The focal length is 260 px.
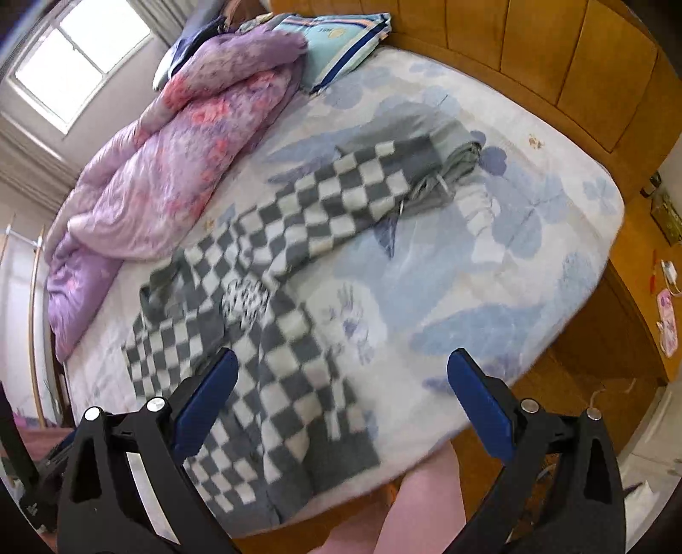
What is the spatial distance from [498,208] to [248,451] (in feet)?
2.216

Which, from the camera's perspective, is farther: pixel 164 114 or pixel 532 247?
pixel 164 114

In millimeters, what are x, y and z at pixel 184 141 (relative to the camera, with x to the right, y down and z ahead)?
(-418, -363, 541)

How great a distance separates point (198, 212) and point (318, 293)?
1.382ft

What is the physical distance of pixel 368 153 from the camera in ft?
1.543

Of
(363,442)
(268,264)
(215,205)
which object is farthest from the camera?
(215,205)

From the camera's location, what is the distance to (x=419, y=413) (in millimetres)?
378

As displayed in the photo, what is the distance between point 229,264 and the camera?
0.543 metres

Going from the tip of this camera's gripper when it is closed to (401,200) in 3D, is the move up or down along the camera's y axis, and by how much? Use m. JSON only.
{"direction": "up", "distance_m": 0.174}

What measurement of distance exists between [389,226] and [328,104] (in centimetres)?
43.8

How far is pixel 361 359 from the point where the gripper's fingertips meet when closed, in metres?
0.319

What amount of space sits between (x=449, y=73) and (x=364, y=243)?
1.956ft

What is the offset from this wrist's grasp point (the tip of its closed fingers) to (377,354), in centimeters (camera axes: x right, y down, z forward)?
(5.9, 9.2, 29.6)

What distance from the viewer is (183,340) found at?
508 millimetres

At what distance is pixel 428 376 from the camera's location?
393mm

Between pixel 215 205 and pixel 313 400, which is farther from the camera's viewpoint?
pixel 215 205

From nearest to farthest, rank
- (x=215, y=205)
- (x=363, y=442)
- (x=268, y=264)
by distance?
(x=363, y=442) < (x=268, y=264) < (x=215, y=205)

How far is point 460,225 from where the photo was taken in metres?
0.444

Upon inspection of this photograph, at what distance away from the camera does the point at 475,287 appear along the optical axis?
1.347ft

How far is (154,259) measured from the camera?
0.639 meters

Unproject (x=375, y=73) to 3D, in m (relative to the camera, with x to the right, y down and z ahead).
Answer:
(0.102, -0.610, 0.608)

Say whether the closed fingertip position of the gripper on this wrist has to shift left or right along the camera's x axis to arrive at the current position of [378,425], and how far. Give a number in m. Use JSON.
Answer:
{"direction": "right", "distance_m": 0.062}

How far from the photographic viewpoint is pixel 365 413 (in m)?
0.400

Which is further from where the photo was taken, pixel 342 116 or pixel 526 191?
pixel 342 116

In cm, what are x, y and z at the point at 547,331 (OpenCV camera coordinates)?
(36.3, 9.5, 35.2)

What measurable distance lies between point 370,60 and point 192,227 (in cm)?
75.2

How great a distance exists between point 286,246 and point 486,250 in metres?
0.369
